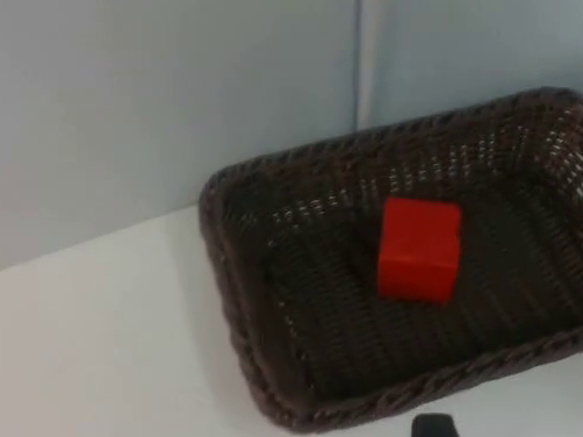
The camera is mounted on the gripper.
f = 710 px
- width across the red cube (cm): 5
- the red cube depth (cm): 45
